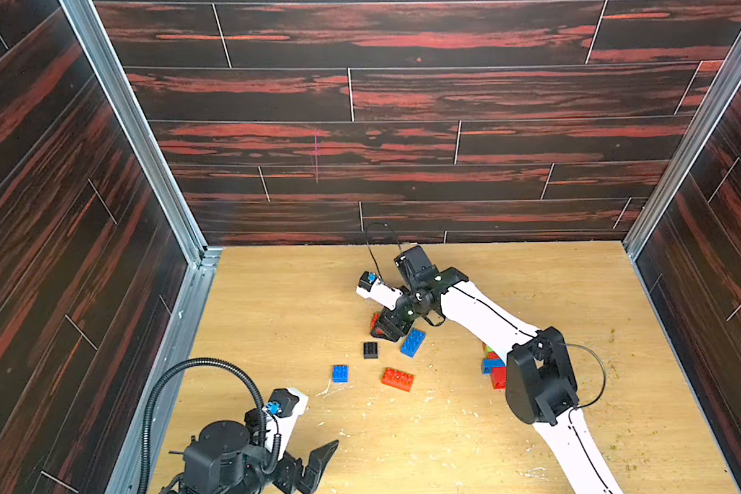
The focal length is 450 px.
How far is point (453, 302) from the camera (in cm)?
76.6
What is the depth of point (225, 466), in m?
0.521
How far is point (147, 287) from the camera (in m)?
1.033
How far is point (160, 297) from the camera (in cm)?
108.9
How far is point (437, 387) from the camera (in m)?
0.979
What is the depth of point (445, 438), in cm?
90.7
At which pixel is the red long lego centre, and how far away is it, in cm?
(391, 378), 96.8 cm
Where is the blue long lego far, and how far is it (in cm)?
(412, 344), 102.2 cm
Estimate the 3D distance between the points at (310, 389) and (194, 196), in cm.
56.4
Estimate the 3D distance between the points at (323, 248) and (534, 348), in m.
0.713
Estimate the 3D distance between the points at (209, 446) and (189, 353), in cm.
58.8
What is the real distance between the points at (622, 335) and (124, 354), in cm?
109.8
